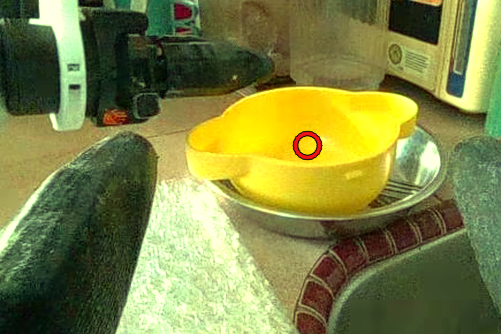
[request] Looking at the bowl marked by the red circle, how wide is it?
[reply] About 0.118 metres.
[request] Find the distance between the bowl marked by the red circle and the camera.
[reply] It's about 0.325 metres away.
